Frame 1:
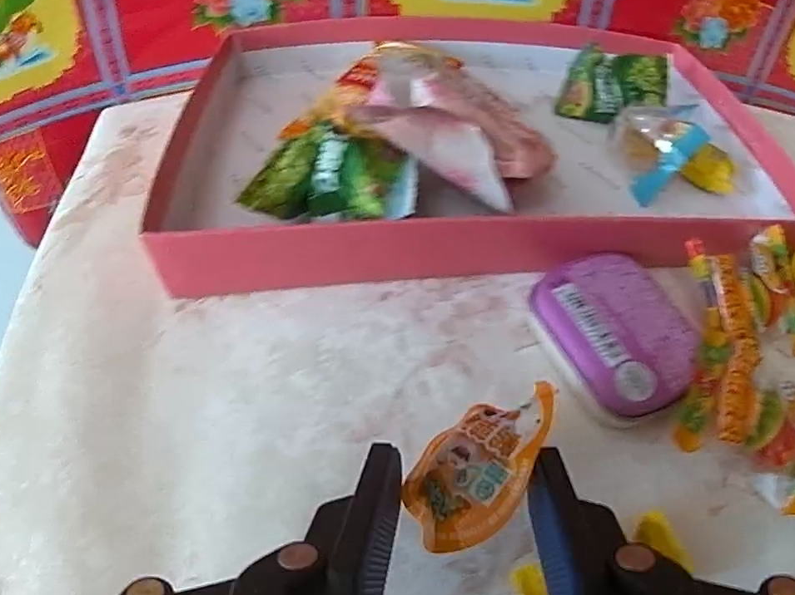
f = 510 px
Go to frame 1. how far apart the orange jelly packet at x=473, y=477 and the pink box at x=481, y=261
roughly 8.7 centimetres
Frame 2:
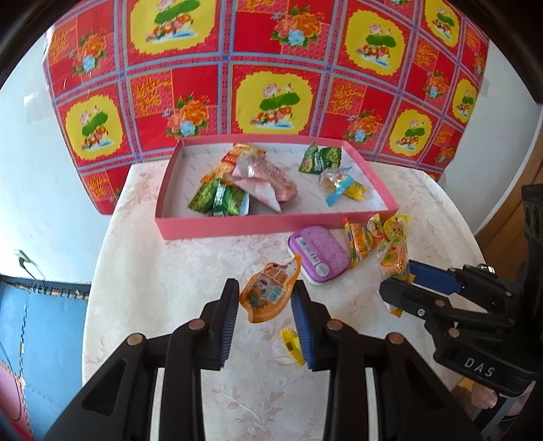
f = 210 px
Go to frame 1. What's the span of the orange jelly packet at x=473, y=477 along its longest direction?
roughly 4.1 centimetres
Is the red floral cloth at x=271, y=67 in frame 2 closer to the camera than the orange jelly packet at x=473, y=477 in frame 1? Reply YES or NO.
NO
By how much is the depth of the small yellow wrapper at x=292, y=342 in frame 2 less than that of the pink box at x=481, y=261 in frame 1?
4.7 centimetres
